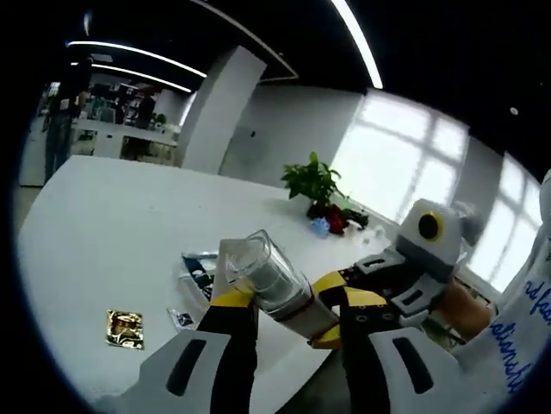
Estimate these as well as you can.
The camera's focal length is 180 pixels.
Does the surface at (357, 165) fall at a range of less than 3 metres from the camera? Yes or no? Answer: Yes
Work out how far the surface at (269, 131) is from the camera's viewpoint. In meters, please. No need to be exact. Answer: 2.9 metres
I'm trying to tell which is farther from the camera, the surface at (378, 246) or the surface at (225, 86). Answer: The surface at (225, 86)
Hey, which is nearer the camera, the surface at (440, 253) or the surface at (165, 301)? Answer: The surface at (440, 253)
For this image, determine the depth of the surface at (397, 249). In meters, please. No need to be exact. Answer: 0.2 metres
